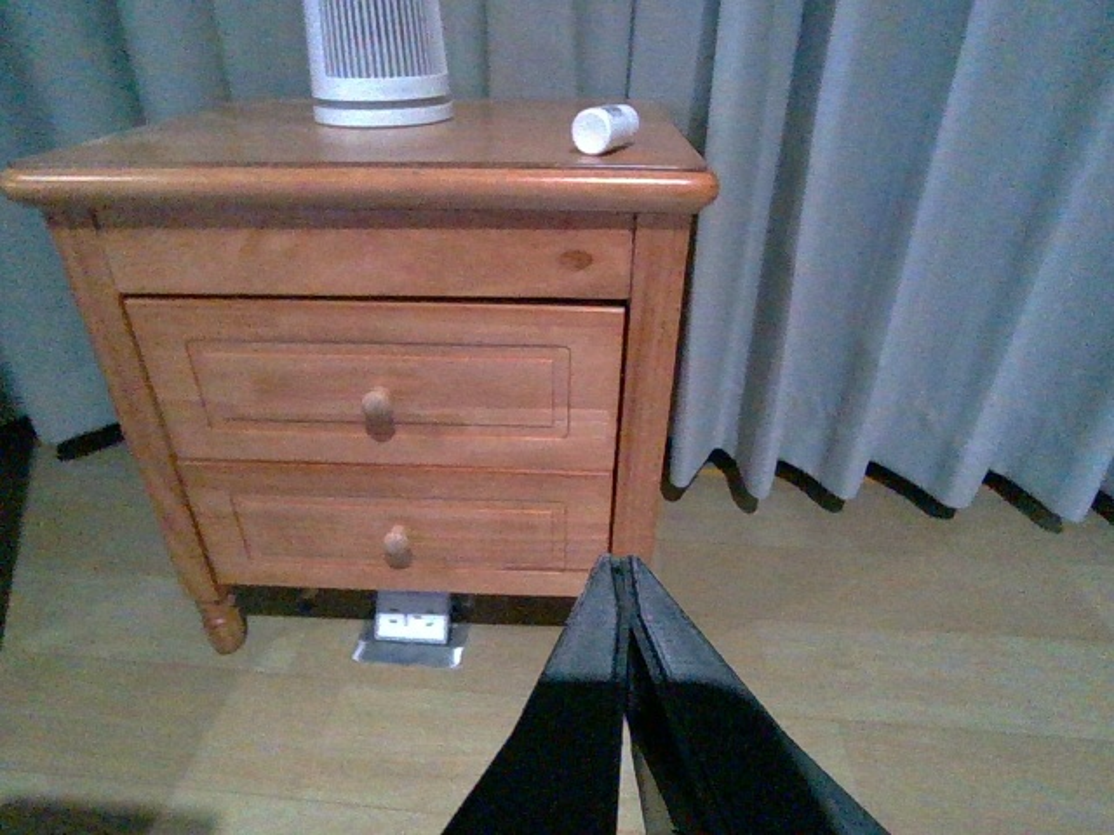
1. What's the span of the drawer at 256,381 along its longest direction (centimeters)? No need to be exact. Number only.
38
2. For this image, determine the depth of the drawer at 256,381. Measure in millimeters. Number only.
557
